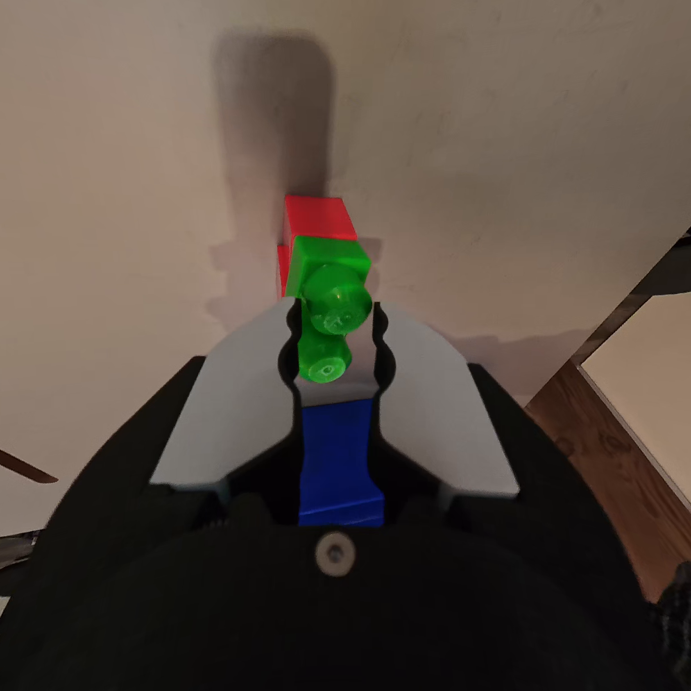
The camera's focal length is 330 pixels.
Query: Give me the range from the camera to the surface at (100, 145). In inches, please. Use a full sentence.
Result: The surface at (100, 145) lies at roughly 5.3 inches from the camera.
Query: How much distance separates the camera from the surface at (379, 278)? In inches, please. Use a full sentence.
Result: The surface at (379, 278) sits 9.0 inches from the camera.
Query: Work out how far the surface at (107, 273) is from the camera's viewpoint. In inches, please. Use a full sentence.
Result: The surface at (107, 273) sits 7.2 inches from the camera.
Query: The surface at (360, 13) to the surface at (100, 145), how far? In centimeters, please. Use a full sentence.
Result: The 3D distance between the surface at (360, 13) and the surface at (100, 145) comes to 11.9 centimeters.
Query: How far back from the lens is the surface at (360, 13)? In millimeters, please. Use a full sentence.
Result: Relative to the camera, the surface at (360, 13) sits at a depth of 118 millimeters.
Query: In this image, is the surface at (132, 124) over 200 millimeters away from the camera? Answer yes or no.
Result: no
